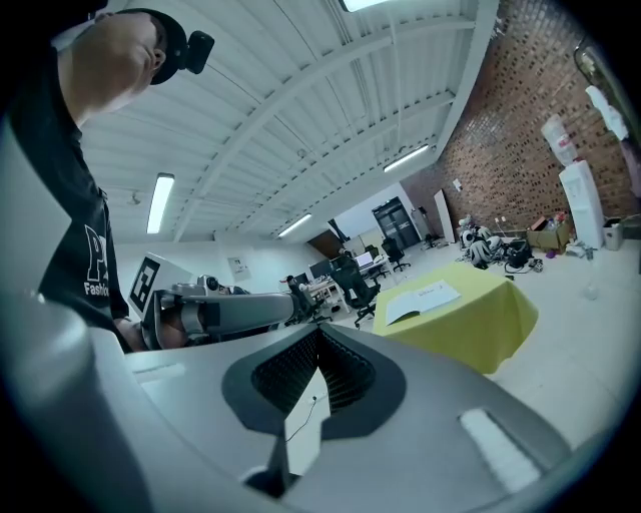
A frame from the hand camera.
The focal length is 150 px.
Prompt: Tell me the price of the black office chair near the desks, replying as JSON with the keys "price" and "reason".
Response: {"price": null, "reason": "The photo doesn't show what the chair cost, so I can't tell."}

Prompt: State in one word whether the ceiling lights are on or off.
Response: On

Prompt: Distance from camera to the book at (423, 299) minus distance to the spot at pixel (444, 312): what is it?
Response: 17 cm.

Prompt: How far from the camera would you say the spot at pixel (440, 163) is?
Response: 333 cm.

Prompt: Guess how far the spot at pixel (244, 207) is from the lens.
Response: 302 cm.

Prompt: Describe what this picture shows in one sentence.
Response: A fisheye view from a gripper shows a room with a curved white ceiling and a brick wall, with a person in a dark cap and shirt on the left, a table draped in a yellow-green cloth, and office chairs and desks in the background.

